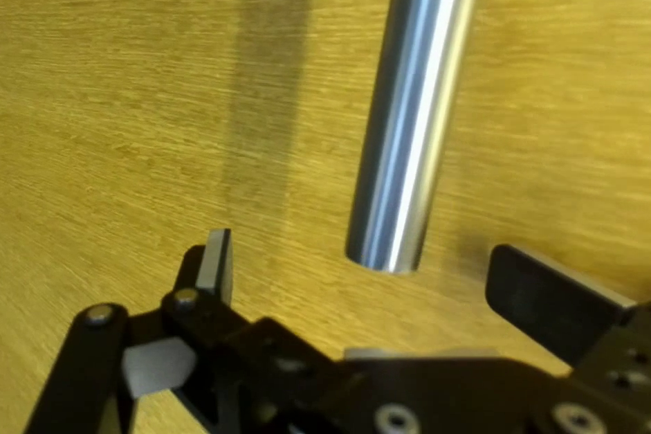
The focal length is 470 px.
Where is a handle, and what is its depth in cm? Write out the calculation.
Position in the image: (418, 101)
Edges: (374, 92), (449, 107)
Apparent size = √((449 − 374)² + (107 − 92)²) = 76 px
True size ≈ 1.7 cm
Depth = focal length × true size ÷ apparent size = 470 × 1.7 ÷ 76 = 10.5 cm
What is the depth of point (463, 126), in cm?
15.3
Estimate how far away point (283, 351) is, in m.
0.09
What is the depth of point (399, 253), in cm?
11.0
